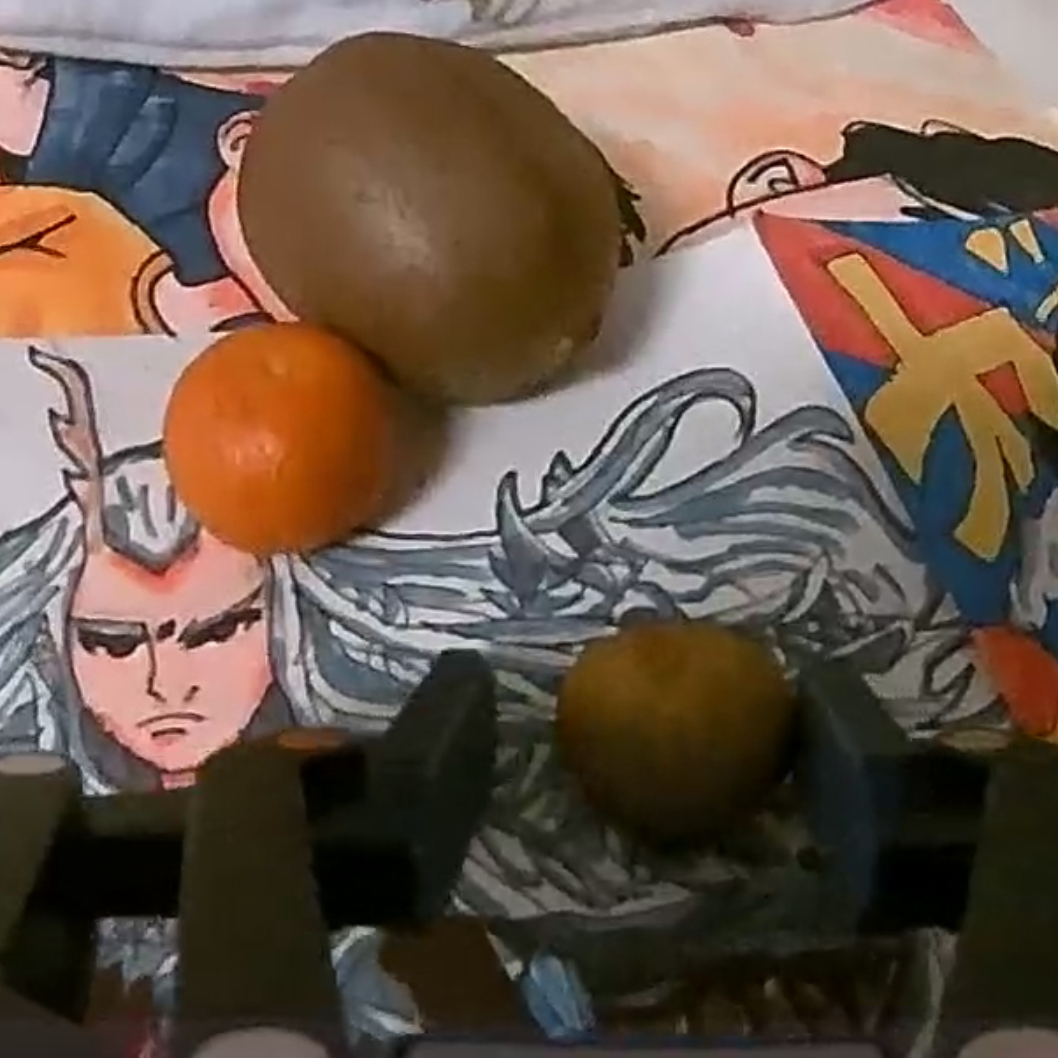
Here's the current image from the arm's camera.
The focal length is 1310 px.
Question: Measured lengthwise in real life, which is shorter, the small orange at pixel (283, 438) or the large kiwi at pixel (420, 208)?
[A] the large kiwi [B] the small orange
Answer: B

Question: Relative to the small orange at pixel (283, 438), how far left/right, up/down and forward/back is the large kiwi at pixel (420, 208), using the camera's directions?
[A] 1.7 cm to the right / 3.3 cm down / 1.2 cm forward [B] 1.7 cm to the right / 3.3 cm up / 1.2 cm forward
Answer: B

